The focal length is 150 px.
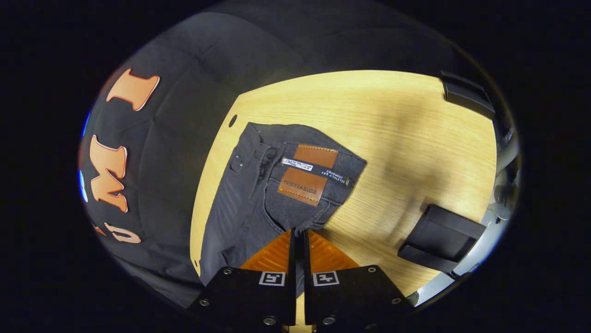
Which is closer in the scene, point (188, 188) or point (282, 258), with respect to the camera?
point (282, 258)

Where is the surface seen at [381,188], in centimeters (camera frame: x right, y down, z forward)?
(8.9, 2.2, 13.5)

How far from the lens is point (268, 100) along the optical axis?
348 millimetres

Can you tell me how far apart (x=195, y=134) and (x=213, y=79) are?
0.954ft

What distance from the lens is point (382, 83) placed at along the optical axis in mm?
160

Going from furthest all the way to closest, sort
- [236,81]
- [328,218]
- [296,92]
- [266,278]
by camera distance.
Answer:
[236,81], [296,92], [328,218], [266,278]

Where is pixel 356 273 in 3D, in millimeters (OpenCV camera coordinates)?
(35, 68, 60)

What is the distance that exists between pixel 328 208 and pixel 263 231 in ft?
0.37

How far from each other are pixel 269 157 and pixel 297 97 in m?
0.16

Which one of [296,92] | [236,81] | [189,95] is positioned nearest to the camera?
[296,92]

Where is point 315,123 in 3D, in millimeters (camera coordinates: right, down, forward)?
(30, -82, 219)

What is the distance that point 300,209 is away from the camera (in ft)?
0.58

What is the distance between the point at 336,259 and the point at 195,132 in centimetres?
67.5

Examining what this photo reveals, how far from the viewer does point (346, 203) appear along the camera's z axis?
155 mm

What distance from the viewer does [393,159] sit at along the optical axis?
0.442 feet

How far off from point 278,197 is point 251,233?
0.299 feet

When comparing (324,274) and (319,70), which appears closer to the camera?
(324,274)

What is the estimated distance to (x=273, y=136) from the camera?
0.858 feet

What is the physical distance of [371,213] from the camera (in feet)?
0.44

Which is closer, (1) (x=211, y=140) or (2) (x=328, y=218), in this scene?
(2) (x=328, y=218)

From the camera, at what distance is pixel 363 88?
0.18 meters

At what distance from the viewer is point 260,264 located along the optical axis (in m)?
0.08

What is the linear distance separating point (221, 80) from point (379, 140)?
2.283ft
